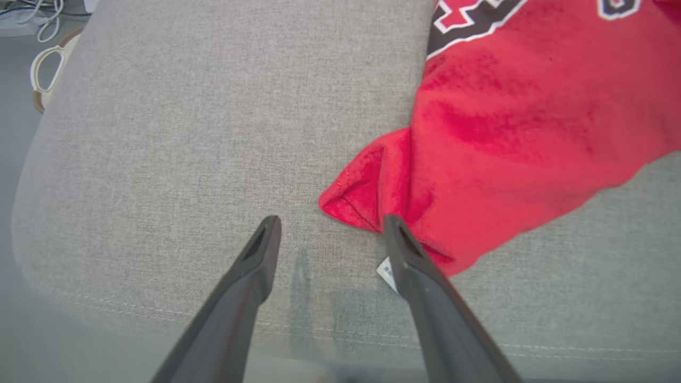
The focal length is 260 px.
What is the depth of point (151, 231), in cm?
15.8
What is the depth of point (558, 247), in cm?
14.1
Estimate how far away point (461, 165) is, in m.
0.134
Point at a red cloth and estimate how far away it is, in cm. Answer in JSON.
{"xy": [547, 104], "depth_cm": 14.0}
